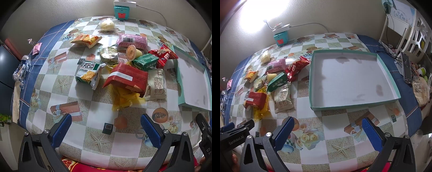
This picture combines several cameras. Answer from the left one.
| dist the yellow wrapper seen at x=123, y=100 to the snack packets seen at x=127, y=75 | 0.054 m. |
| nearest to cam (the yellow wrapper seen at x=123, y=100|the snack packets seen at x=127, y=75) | The snack packets. |
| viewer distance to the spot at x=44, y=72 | 0.241 m. |
